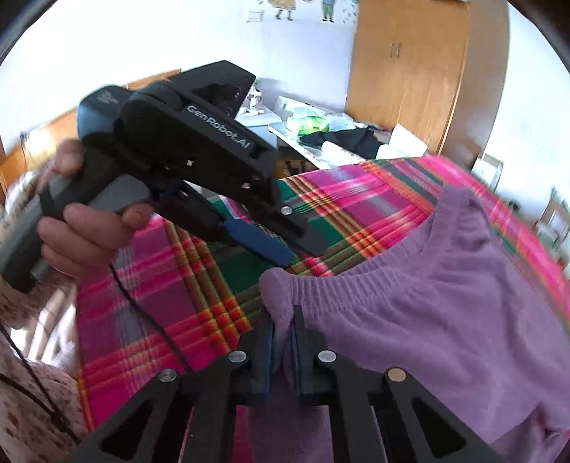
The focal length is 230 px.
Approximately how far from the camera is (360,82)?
1.176 m

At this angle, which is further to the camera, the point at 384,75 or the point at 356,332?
the point at 384,75

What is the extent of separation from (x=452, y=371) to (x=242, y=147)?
17.0 cm

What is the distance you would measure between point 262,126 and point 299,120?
0.201 m

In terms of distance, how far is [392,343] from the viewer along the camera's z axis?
0.367ft

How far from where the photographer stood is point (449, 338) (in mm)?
112

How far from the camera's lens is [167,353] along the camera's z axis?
0.117m

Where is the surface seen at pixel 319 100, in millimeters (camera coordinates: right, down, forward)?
(235, -896, 1344)

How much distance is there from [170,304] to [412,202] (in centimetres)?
29.3

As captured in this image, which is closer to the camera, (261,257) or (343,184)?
(261,257)

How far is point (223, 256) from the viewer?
181 mm

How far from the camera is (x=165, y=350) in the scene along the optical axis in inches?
4.65

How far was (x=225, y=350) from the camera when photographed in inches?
4.89

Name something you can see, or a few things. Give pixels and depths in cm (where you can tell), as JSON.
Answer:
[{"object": "purple sweater", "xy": [431, 318], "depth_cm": 12.5}, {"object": "tall wooden wardrobe", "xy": [405, 67]}]

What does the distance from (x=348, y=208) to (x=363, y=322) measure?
143 mm

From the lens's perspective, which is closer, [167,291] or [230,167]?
[230,167]

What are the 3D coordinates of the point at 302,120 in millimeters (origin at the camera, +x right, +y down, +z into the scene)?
(64, -397, 740)

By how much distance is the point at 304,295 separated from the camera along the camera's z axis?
0.133m
